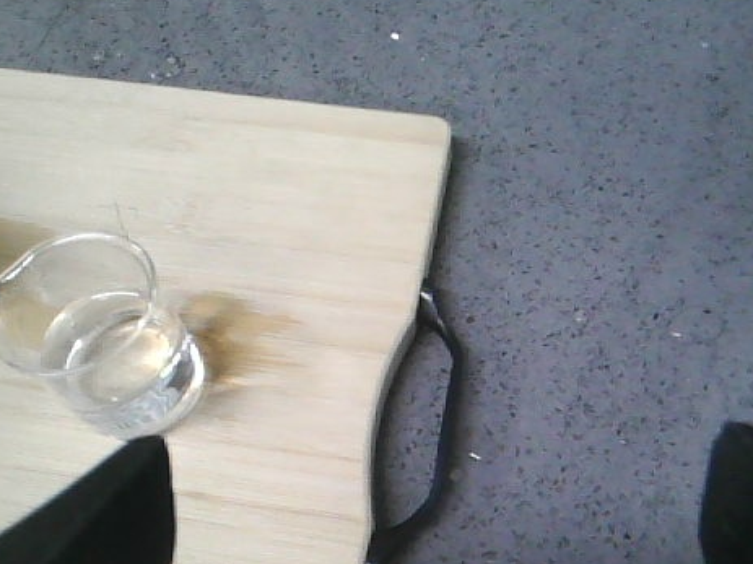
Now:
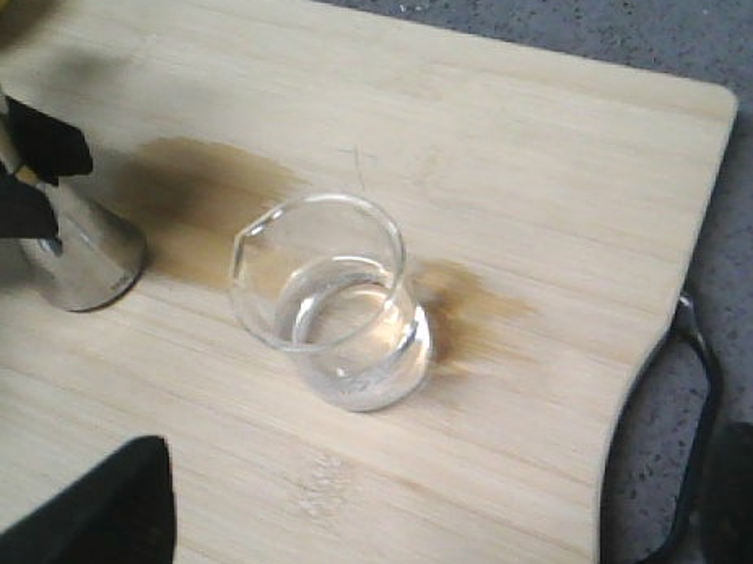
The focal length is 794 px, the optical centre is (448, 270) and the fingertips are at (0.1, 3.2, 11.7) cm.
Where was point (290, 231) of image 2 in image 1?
[45, 275]
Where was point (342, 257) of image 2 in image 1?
[102, 294]
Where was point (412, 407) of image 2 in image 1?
[191, 426]
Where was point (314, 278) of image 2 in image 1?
[82, 321]
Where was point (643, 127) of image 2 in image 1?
[376, 156]
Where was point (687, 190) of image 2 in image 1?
[417, 204]
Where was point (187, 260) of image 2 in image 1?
out of view
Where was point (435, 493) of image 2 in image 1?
[219, 497]
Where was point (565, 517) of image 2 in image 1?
[340, 493]
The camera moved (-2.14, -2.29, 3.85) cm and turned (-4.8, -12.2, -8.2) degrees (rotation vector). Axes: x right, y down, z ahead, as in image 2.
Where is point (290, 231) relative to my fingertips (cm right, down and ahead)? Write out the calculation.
Match in image 1: (45, 275)
Lens distortion: small
Corrected for the turn = (45, 275) rotated by (4.8, 12.2, 8.2) degrees = (245, 169)
Parallax in y = 169 − 231 = -62 px
Pixels from centre = 169 − 270 = -101 px
Depth = (focal length × move down − pixels from centre × move ahead) ÷ parallax = (794 × (-2.29) − (-101) × 3.85) ÷ (-62) = (-1818.26 − (-388.85)) ÷ (-62) = -1429.41 ÷ (-62) = 23.1 cm
Right of the camera = (x − centre x) × depth ÷ focal length = (290 − 448) × 23.1 ÷ 794 = -4.6 cm
Down from the camera = (y − centre y) × depth ÷ focal length = (231 − 270) × 23.1 ÷ 794 = -1.1 cm
From the fingertips = (right, down, depth) − fingertips = (-4.6, -1.1, 23.1) − (0.1, 3.2, 11.7) = (-4.7, -4.3, 11.4) cm
Would closing now pinch that exact spot? no
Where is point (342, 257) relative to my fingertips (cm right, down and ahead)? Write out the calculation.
Match in image 1: (102, 294)
Lens distortion: small
Corrected for the turn = (102, 294) rotated by (4.8, 12.2, 8.2) degrees = (292, 193)
Parallax in y = 193 − 257 = -64 px
Pixels from centre = 193 − 270 = -77 px
Depth = (focal length × move down − pixels from centre × move ahead) ÷ parallax = (794 × (-2.29) − (-77) × 3.85) ÷ (-64) = (-1818.26 − (-296.45)) ÷ (-64) = -1521.81 ÷ (-64) = 23.8 cm
Right of the camera = (x − centre x) × depth ÷ focal length = (342 − 448) × 23.8 ÷ 794 = -3.2 cm
Down from the camera = (y − centre y) × depth ÷ focal length = (257 − 270) × 23.8 ÷ 794 = -0.4 cm
From the fingertips = (right, down, depth) − fingertips = (-3.2, -0.4, 23.8) − (0.1, 3.2, 11.7) = (-3.3, -3.6, 12.1) cm
Would closing now pinch that exact spot? no
